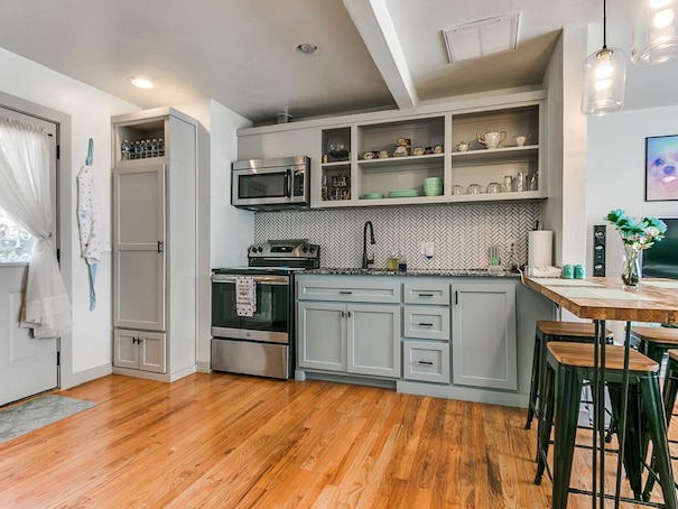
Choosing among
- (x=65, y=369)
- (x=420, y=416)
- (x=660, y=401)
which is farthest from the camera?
(x=65, y=369)

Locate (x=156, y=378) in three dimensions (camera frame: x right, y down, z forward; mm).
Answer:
(-1522, 1033, 3149)

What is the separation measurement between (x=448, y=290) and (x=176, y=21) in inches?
97.6

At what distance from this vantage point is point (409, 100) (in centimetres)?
292

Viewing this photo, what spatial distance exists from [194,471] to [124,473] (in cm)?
33

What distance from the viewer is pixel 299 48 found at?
2.51 metres

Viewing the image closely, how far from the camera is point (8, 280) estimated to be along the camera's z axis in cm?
265

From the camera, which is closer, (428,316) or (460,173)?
(428,316)

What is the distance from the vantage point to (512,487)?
5.52ft

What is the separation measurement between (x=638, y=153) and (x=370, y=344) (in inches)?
127

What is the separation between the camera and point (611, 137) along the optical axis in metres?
3.62

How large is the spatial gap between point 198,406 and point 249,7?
8.33ft

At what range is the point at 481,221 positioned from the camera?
3.23 m

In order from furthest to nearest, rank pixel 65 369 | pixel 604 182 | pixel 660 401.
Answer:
1. pixel 604 182
2. pixel 65 369
3. pixel 660 401

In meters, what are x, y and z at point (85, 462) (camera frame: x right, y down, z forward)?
(-1.28, 1.05, 1.93)

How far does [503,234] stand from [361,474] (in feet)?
7.39

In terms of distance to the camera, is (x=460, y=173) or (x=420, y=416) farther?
(x=460, y=173)

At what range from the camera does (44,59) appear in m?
2.71

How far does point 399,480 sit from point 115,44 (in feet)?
10.2

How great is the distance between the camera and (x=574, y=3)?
6.55ft

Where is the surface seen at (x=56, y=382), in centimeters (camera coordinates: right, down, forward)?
(-217, 99, 291)

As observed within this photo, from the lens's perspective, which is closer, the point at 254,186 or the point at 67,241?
the point at 67,241

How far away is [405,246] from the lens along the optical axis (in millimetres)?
3454
